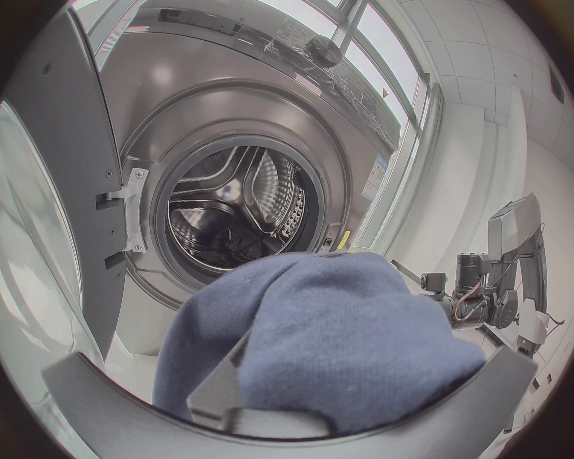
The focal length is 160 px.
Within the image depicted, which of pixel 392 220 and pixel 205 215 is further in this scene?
pixel 392 220

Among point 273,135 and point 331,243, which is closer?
point 273,135

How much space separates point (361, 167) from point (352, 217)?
0.402 feet

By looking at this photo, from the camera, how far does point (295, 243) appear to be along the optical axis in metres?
0.384

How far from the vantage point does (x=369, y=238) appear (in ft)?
6.360

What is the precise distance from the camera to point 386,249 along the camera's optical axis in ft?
6.232

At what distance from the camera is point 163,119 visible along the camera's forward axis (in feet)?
0.442

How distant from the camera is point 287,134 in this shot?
0.218 metres

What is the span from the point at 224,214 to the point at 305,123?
397mm

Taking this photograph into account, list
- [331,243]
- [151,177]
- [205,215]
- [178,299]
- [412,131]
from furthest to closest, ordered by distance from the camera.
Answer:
[412,131] → [205,215] → [331,243] → [178,299] → [151,177]

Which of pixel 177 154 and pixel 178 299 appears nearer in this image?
pixel 177 154

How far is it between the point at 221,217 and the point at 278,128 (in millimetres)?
382

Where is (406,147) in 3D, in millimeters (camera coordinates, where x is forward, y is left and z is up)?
(1503, -1503, 1023)

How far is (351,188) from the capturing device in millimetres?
319

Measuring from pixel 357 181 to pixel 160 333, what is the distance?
0.584 metres

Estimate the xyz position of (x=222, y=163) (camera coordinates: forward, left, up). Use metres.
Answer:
(0.438, 0.199, 0.202)

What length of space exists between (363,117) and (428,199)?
2278 mm

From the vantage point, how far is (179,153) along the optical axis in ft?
0.537

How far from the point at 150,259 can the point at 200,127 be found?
8.48 inches

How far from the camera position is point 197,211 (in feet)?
1.540

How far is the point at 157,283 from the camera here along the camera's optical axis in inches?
8.63

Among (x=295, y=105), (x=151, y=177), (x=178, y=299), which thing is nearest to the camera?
(x=151, y=177)

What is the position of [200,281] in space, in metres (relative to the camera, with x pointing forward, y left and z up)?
(0.266, 0.165, -0.103)
